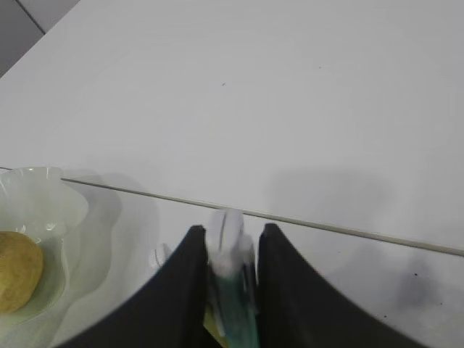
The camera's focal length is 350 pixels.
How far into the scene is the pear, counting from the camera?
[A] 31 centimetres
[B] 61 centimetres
A

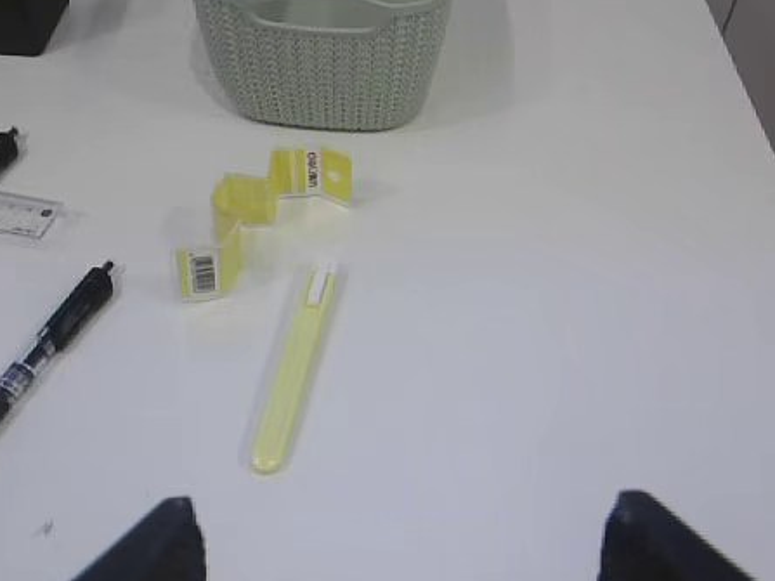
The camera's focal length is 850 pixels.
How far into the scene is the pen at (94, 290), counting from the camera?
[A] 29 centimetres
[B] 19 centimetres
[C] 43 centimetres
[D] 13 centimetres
C

